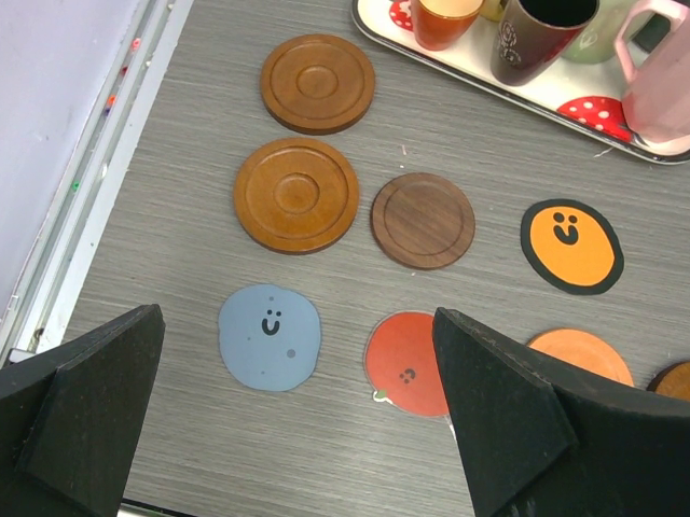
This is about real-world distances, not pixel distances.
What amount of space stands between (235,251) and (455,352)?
0.29 m

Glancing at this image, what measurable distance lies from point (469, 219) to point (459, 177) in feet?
0.15

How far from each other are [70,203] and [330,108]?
267mm

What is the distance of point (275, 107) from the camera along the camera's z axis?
0.43 metres

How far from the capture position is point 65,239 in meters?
0.40

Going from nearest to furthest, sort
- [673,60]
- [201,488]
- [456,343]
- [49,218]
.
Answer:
[456,343] < [201,488] < [673,60] < [49,218]

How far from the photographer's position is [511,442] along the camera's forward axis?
3.85 inches

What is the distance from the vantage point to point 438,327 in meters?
0.15

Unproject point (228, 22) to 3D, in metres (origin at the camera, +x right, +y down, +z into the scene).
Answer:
(-0.121, -0.243, 0.468)

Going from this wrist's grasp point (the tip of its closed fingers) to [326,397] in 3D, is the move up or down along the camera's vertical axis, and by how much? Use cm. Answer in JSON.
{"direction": "down", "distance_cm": 9.0}

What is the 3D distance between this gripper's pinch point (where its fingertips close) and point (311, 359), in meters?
0.23

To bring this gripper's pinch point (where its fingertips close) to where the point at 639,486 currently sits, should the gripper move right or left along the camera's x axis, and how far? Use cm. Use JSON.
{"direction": "right", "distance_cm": 5.4}

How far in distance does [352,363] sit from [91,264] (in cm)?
23.5

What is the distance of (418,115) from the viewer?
44.8 cm

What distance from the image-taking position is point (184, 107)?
0.43 m

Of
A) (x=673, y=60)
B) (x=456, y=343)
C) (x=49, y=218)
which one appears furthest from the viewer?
(x=49, y=218)

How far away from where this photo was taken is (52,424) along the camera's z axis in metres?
0.08

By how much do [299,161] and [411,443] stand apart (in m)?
0.25

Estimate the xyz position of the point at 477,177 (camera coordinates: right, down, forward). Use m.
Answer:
(0.118, -0.074, 0.432)

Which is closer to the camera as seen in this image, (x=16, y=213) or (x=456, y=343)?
(x=456, y=343)

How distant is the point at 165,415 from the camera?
346mm

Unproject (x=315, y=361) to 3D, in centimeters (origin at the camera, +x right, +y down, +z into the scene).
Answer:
(-2.4, 8.1, 36.6)

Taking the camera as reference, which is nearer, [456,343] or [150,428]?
[456,343]

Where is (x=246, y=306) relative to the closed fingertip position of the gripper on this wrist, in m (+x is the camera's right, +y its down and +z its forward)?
(-0.065, 0.021, 0.227)

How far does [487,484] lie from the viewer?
110 mm

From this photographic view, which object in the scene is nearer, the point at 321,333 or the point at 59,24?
the point at 321,333

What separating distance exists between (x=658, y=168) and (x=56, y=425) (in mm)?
513
